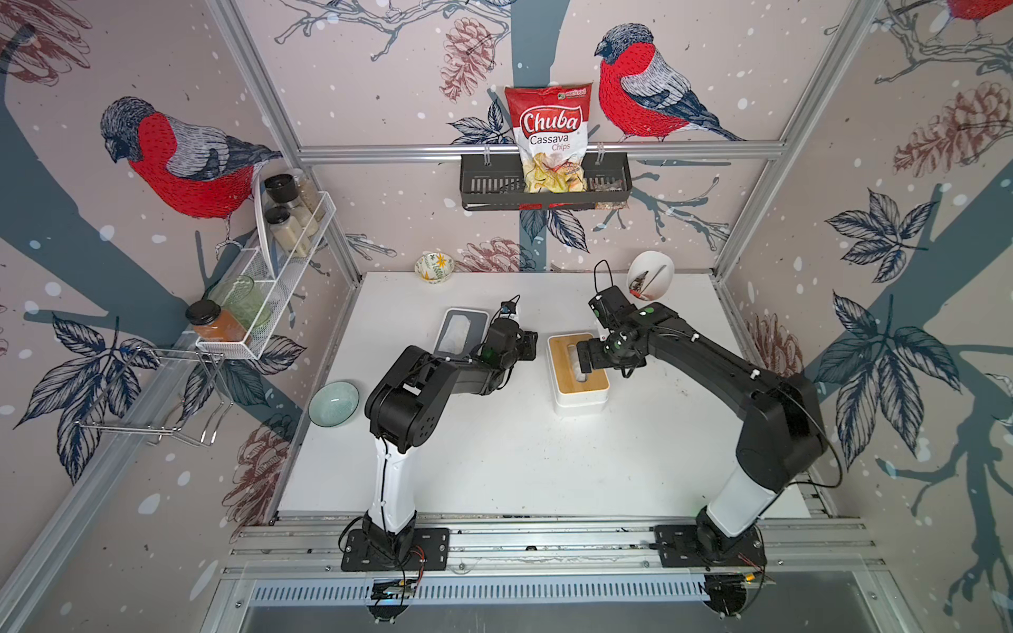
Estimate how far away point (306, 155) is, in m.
0.933
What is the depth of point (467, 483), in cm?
82.7
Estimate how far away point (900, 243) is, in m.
0.681
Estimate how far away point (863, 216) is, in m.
0.749
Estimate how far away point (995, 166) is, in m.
0.545
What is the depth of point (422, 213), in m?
1.114
